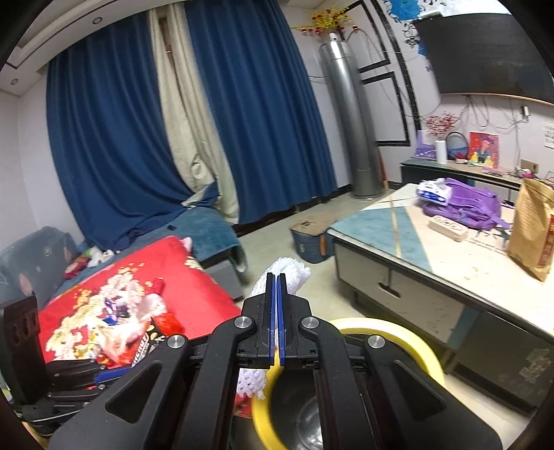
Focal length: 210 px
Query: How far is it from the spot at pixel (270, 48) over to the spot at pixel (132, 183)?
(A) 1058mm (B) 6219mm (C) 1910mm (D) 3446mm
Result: C
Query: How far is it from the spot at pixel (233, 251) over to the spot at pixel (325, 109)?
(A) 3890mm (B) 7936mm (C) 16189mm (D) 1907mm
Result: D
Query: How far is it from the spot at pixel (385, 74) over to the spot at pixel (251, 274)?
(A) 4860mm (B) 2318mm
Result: B
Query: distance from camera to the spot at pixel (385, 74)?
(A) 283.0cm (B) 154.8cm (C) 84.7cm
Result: B
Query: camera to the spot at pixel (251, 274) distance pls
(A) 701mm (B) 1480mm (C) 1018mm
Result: B
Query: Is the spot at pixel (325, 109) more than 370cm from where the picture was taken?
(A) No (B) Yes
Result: A
